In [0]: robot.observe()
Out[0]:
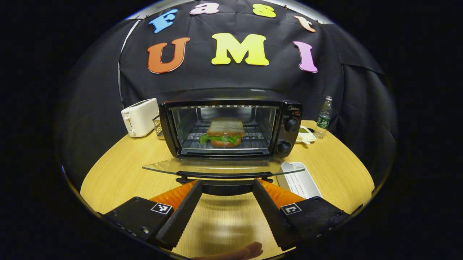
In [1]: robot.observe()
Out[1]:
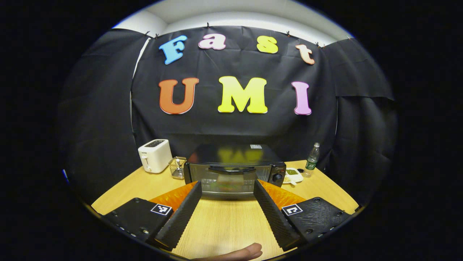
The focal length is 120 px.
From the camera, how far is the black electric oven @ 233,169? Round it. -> ~31 cm
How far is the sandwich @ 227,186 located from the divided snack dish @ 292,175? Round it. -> ~35 cm
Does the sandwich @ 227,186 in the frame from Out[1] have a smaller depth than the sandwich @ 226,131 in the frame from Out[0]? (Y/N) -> N
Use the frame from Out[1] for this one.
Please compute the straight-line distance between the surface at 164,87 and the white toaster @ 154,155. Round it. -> ~55 cm
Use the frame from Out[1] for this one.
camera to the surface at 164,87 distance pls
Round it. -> ~68 cm
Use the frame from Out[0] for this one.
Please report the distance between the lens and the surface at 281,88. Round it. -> ~59 cm
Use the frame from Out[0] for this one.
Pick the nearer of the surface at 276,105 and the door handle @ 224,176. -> The door handle @ 224,176
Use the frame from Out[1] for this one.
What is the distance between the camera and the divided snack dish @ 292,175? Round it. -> ~48 cm
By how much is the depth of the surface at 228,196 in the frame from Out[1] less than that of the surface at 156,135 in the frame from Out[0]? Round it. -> 7 cm
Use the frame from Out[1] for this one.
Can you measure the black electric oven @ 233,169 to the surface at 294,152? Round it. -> ~67 cm
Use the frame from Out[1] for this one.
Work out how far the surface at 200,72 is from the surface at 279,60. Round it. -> ~64 cm
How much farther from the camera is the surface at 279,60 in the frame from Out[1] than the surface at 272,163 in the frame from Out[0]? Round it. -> 41 cm
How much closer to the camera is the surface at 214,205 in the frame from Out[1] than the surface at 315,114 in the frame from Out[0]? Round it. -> 32 cm
